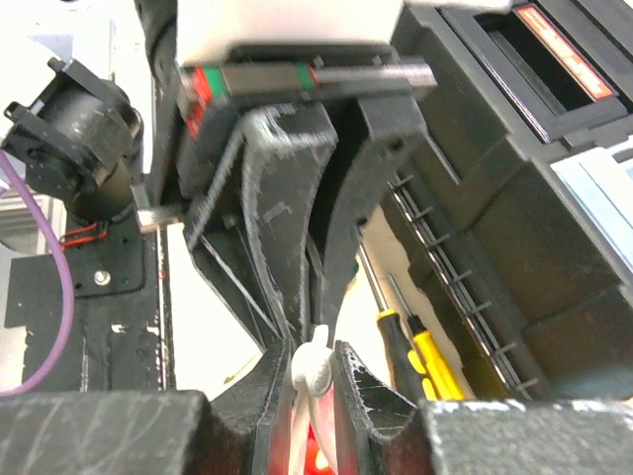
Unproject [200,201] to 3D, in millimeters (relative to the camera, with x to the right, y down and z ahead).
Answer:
(-41, -13, 151)

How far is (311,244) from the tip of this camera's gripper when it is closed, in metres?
0.035

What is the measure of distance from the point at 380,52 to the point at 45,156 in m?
0.279

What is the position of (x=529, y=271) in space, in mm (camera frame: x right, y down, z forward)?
(130, 21, 260)

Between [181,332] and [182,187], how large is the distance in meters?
0.281

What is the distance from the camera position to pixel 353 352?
124 mm

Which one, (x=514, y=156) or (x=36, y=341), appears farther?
(x=36, y=341)

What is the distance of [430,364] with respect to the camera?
0.370m

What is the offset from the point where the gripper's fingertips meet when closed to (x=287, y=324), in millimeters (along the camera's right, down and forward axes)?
(-9, -8, 1)

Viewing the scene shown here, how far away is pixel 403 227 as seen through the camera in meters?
0.410

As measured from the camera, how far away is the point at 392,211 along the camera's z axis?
42.5 centimetres

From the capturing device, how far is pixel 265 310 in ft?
0.533

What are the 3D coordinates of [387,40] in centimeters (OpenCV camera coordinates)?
(2.0, -5.5, 12.1)

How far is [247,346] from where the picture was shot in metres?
0.384

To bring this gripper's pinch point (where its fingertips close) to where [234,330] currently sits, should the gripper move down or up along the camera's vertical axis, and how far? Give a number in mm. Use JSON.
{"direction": "down", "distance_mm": 46}

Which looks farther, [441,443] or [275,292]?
[275,292]

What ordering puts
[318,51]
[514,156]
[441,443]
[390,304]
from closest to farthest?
[441,443] < [318,51] < [514,156] < [390,304]

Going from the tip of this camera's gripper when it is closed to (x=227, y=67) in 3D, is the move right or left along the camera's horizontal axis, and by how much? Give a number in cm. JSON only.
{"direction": "left", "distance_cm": 2.0}

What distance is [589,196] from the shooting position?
0.232 meters

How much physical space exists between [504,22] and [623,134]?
0.116m

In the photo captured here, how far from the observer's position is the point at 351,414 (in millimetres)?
77

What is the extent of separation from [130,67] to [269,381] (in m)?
0.530

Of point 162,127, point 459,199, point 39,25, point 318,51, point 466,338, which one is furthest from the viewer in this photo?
point 39,25

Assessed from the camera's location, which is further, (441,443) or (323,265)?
(323,265)

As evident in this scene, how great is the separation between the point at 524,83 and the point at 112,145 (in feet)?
0.967

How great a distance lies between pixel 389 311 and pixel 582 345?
7.03 inches

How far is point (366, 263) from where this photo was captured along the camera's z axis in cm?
42.5
